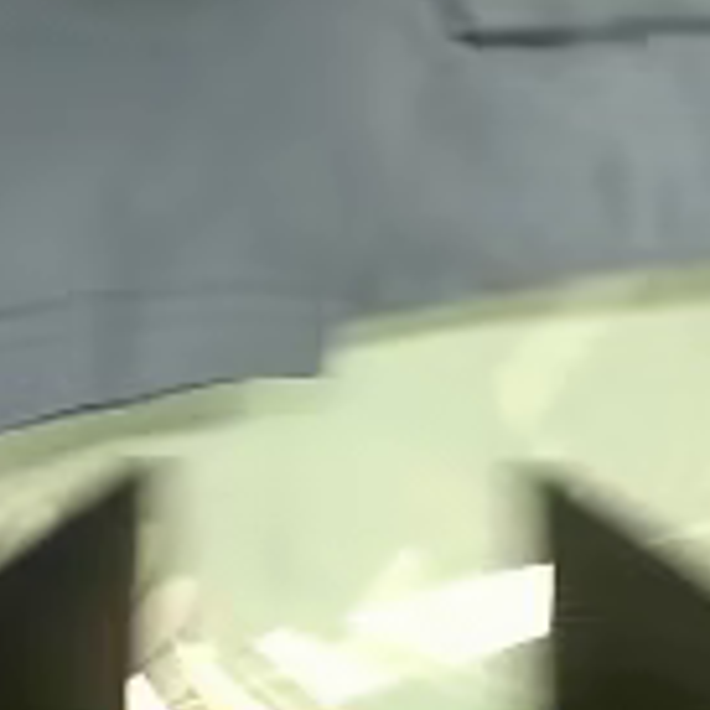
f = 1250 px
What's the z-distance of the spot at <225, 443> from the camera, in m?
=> About 0.297 meters
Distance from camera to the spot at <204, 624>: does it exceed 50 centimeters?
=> No
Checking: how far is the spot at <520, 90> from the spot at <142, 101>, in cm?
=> About 11.0 centimeters
